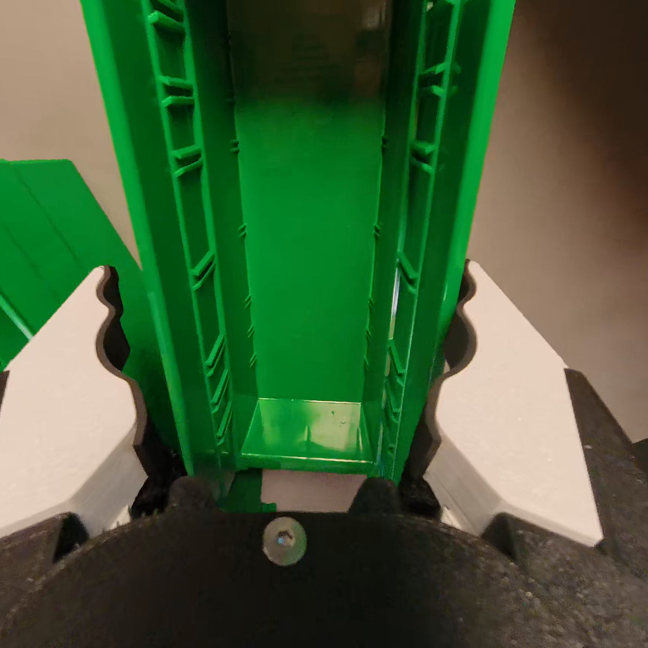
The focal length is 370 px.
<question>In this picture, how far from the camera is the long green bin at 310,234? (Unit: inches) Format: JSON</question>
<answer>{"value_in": 7.5}</answer>
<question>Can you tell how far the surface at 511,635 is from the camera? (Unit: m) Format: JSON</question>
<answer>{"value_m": 0.048}</answer>
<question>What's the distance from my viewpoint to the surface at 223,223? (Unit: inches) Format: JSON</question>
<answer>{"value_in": 6.3}</answer>
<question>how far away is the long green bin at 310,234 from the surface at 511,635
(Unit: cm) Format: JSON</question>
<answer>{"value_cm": 16.8}</answer>
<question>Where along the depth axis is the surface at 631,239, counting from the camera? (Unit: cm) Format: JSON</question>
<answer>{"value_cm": 21.7}</answer>
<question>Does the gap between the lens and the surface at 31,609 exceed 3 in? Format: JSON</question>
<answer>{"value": false}</answer>
